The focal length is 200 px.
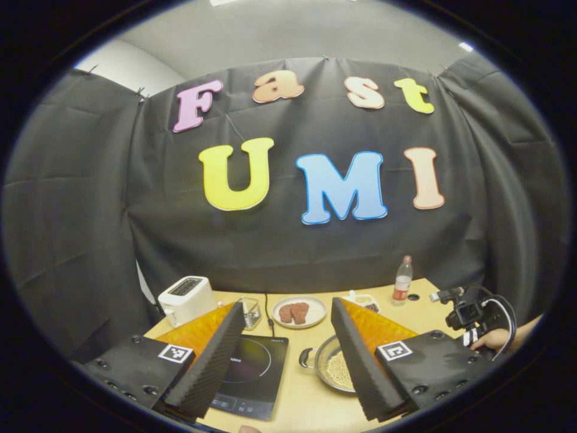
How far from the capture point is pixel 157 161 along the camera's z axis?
845 mm

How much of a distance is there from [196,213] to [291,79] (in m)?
0.920

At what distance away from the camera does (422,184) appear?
0.748 meters

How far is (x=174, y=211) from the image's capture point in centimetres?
86.3

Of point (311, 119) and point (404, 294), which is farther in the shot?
point (311, 119)

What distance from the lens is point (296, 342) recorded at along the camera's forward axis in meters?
0.531

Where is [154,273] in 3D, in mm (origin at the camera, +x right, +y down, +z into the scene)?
(-810, 392, 904)

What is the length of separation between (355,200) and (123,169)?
128.8 cm

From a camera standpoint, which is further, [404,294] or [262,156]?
[262,156]

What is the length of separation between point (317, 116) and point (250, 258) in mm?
820

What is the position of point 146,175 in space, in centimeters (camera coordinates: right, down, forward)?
(-79.5, -26.9, 83.9)

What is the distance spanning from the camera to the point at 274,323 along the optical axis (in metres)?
0.654

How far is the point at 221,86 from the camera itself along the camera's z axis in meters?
0.778

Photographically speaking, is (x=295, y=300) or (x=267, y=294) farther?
(x=267, y=294)

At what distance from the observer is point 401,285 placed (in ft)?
2.046

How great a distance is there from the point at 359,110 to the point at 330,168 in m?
0.382

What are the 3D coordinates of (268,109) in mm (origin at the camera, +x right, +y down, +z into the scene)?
(-92, -587, 787)

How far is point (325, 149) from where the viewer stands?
0.793m

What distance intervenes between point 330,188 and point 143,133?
1164mm

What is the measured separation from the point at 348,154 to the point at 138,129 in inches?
48.80

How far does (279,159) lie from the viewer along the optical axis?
0.813 meters
